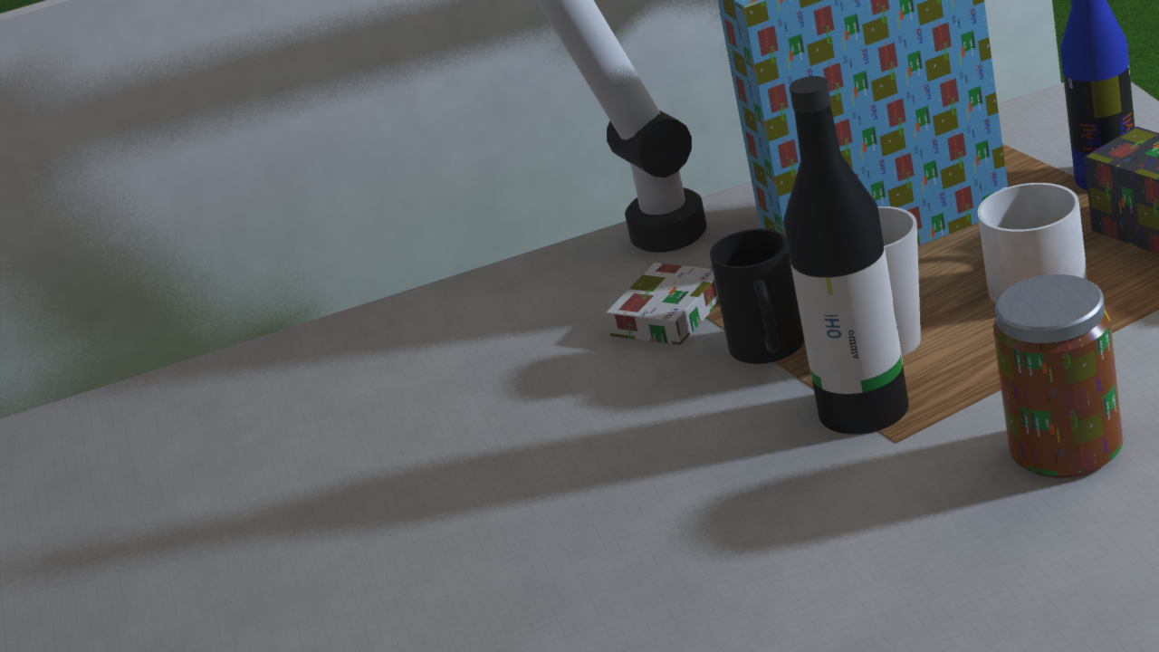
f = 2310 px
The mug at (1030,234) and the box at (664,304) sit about 34 centimetres from each other.
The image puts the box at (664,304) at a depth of 210 centimetres.
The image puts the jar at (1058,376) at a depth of 174 centimetres.
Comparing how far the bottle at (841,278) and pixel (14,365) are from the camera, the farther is pixel (14,365).
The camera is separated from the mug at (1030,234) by 197 centimetres.
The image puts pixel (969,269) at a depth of 210 centimetres.
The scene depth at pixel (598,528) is 186 centimetres.
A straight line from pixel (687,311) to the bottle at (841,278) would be 28 centimetres long.
